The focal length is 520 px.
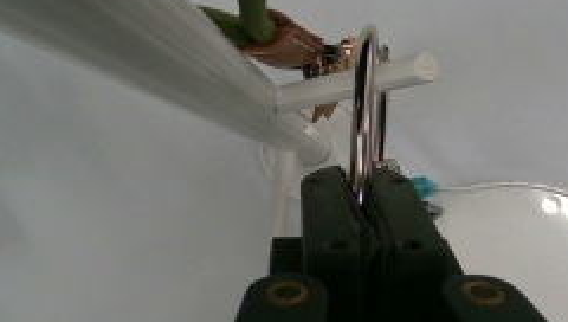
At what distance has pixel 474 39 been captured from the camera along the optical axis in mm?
272

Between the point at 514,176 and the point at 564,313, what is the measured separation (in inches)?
2.84

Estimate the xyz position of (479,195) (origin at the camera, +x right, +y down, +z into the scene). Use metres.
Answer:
(0.100, 0.018, 0.257)

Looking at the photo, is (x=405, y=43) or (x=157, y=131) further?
(x=157, y=131)

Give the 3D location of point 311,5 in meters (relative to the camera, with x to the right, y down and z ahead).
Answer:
(0.016, -0.088, 0.295)

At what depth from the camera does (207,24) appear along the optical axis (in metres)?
0.11

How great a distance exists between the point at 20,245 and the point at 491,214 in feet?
0.92

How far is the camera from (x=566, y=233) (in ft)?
0.81

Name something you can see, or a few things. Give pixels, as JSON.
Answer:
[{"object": "metal key ring", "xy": [368, 110]}, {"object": "thin cross peg", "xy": [410, 72]}]

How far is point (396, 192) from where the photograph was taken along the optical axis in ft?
0.36

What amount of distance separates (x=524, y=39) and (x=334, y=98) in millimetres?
186

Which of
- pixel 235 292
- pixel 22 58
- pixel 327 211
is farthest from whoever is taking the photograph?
pixel 22 58

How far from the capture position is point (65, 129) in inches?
12.83

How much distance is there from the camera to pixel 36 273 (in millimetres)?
324

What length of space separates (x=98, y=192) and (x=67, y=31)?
257mm

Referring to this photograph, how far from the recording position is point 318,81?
130 millimetres

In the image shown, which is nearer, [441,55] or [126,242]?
[441,55]

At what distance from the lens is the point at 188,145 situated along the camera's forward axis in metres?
0.31
